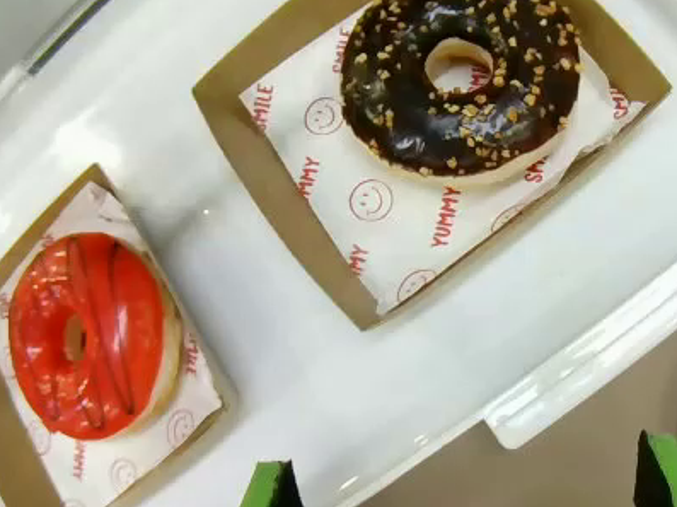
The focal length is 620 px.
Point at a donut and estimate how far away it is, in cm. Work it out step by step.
Position in the image: (491, 17)
Endpoints: (341, 76), (578, 76)
Size in the image = 578 − 341 = 237 px
True size ≈ 9.0 cm
Depth = focal length × true size / size in the image = 620 × 9.0 / 237 = 23.5 cm
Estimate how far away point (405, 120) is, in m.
0.22
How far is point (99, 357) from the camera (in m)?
0.23
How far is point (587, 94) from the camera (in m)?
0.23
